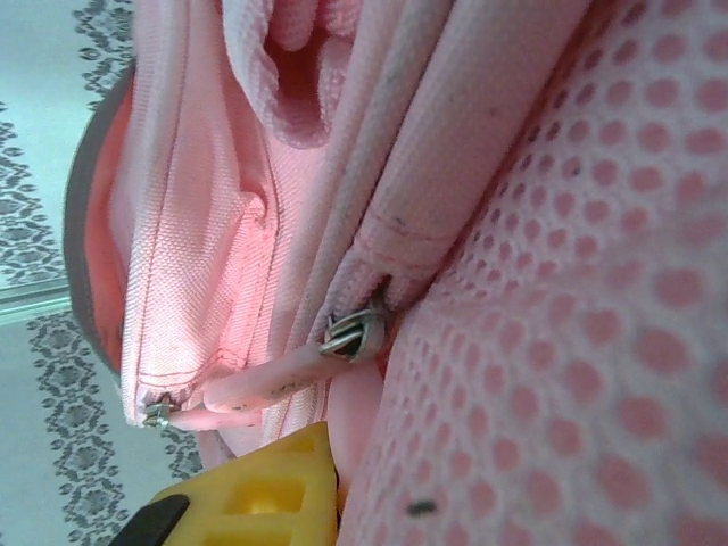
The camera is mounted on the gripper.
The distance from the camera to the surface at (32, 309) comes out to 0.652 m.
The surface at (32, 383) appears at a camera distance of 0.625 m.
The surface at (106, 415) lies at roughly 0.644 m from the camera.
A string stretched from the surface at (69, 110) to the surface at (175, 480) would measure 0.506 m.
Ranking the surface at (69, 110) and the surface at (175, 480) by depth, the farther comes out as the surface at (175, 480).
In this image, the depth of the surface at (32, 224) is roughly 0.532 m.
The depth at the surface at (100, 501) is 0.601 m.
